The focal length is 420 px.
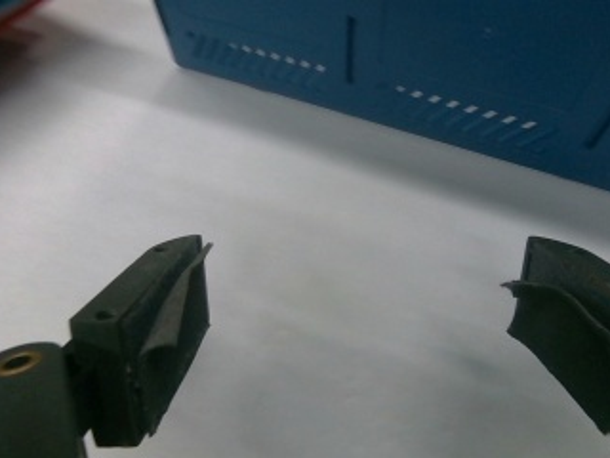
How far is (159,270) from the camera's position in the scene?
0.08 metres

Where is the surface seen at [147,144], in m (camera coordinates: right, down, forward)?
(-0.062, -0.034, 0.168)

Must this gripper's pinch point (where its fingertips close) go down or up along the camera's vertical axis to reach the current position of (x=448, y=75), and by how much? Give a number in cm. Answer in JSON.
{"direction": "up", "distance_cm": 5.7}

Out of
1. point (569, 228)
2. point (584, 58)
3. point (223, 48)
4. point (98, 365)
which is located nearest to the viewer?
point (98, 365)

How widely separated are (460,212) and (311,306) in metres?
0.06

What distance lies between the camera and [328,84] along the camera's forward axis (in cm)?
15.8

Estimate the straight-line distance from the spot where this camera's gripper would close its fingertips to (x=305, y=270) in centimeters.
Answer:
2.6

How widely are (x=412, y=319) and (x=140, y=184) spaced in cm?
10.9

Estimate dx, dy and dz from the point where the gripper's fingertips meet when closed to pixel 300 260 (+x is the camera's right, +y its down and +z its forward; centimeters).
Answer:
(-1.5, 0.4, 2.4)

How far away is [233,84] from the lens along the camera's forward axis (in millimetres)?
184

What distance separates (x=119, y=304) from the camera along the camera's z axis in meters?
0.07

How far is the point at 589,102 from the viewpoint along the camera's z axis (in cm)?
12.1

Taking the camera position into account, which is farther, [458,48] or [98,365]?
[458,48]

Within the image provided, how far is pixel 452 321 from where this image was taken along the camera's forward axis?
0.12 metres

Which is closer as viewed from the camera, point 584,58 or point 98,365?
point 98,365

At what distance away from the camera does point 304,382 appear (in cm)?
11.5

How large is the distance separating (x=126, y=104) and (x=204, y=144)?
0.05 meters

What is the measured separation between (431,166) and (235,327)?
0.09 m

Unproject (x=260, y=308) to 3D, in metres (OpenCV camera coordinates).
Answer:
(-0.013, 0.024, 0.127)

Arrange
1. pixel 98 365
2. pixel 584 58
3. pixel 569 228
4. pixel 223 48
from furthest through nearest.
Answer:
pixel 223 48
pixel 569 228
pixel 584 58
pixel 98 365

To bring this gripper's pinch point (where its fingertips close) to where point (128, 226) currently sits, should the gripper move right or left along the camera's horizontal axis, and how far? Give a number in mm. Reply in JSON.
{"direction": "left", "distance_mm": 75}

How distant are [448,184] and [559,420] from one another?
0.264 feet

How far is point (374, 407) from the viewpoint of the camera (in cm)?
11.0

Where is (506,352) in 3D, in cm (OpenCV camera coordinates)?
(5.8, 3.5, 11.6)

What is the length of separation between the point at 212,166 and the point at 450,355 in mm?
106

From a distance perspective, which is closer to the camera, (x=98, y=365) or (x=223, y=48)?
(x=98, y=365)

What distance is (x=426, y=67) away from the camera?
0.14 m
